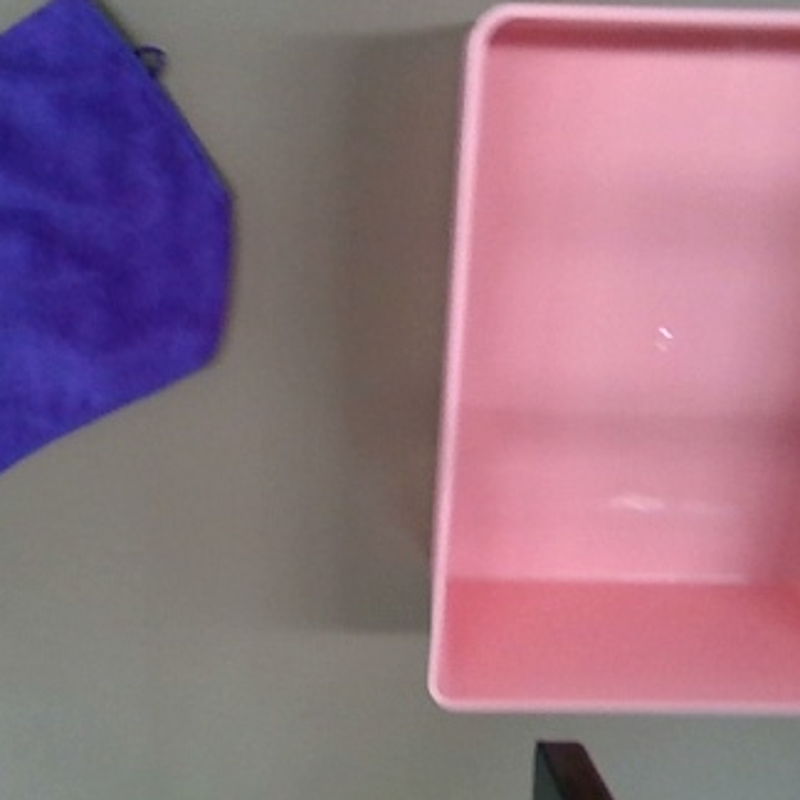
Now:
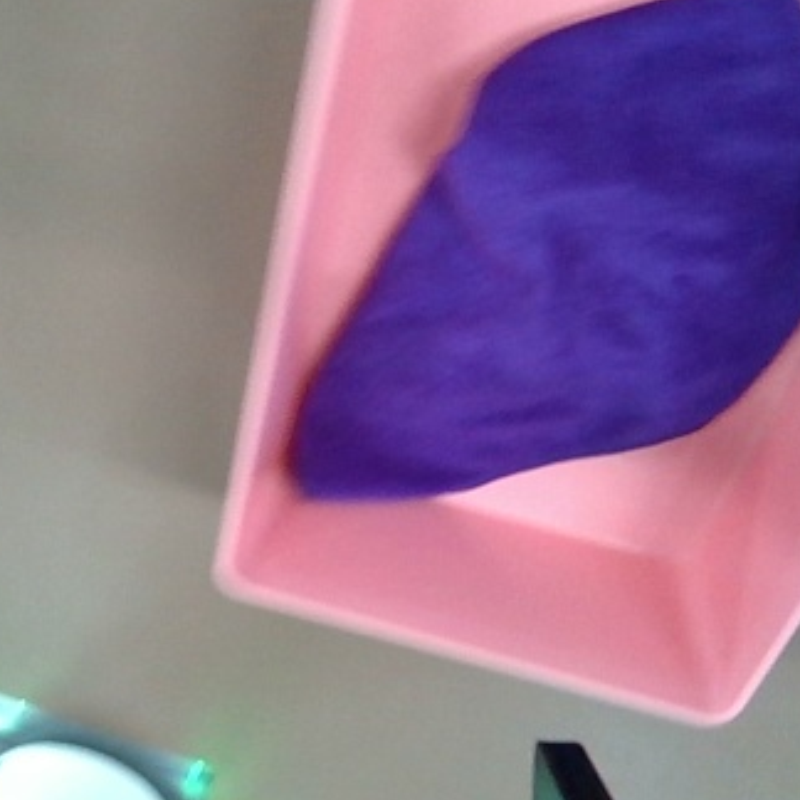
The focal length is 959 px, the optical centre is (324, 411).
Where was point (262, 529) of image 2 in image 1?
[453, 644]
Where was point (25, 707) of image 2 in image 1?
out of view
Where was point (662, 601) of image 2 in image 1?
out of view
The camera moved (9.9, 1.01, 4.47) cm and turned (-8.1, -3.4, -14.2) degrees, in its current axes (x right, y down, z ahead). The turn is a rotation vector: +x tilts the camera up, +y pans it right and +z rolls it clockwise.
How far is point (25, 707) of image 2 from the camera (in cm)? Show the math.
Match in image 1: out of view, so can't triangulate
Depth: about 66.9 cm
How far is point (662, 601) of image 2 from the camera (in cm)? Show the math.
Match in image 1: out of view, so can't triangulate
Depth: about 48.3 cm
